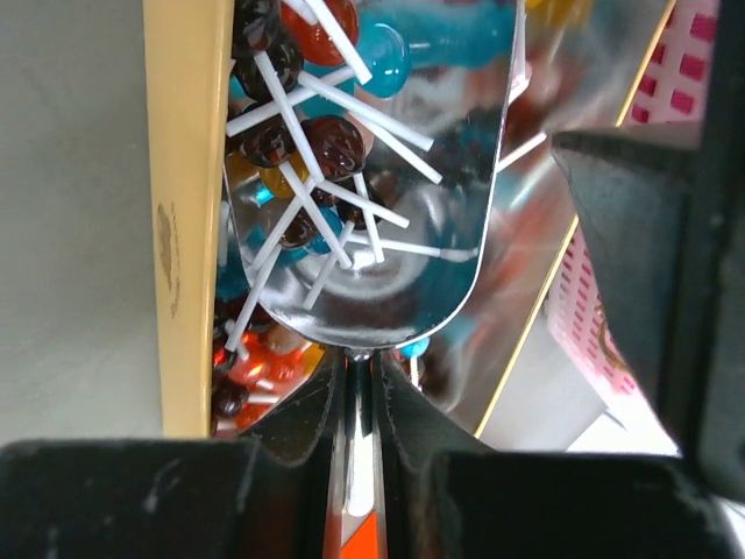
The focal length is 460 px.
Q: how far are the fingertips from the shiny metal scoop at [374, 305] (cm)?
3.3 centimeters

